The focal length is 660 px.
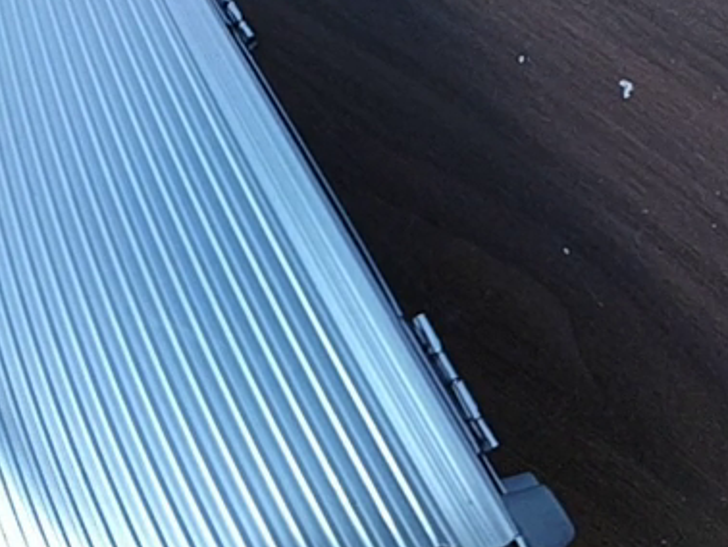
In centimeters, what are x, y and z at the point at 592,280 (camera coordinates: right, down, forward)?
(5.9, 0.2, 16.3)

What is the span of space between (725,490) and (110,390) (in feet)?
0.476

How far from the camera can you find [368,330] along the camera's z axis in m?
0.102

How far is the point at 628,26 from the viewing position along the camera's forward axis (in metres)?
0.180

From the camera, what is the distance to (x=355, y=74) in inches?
7.52

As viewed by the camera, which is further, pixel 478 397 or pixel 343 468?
pixel 478 397

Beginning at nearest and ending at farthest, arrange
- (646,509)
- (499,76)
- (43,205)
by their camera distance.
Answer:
(43,205), (646,509), (499,76)

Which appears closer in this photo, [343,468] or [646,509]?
[343,468]

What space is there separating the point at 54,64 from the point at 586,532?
16.8 centimetres

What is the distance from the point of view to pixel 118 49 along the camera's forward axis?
0.128 m

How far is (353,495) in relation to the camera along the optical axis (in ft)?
0.316

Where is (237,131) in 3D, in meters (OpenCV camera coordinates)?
(-0.023, -0.026, 0.116)

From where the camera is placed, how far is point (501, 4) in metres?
0.189

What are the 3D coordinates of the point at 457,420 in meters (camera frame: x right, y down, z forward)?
(0.014, 0.022, 0.097)

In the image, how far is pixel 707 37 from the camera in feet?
0.574

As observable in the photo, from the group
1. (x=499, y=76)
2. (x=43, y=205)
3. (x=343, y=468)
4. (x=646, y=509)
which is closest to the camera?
(x=343, y=468)

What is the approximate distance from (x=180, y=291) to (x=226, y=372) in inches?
0.66

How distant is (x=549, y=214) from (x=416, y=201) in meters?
0.036

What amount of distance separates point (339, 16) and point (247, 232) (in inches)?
4.55

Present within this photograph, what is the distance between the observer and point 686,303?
0.515 ft

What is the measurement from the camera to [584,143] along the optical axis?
6.81 inches

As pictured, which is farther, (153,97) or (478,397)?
(478,397)

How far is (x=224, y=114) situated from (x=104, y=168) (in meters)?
0.026
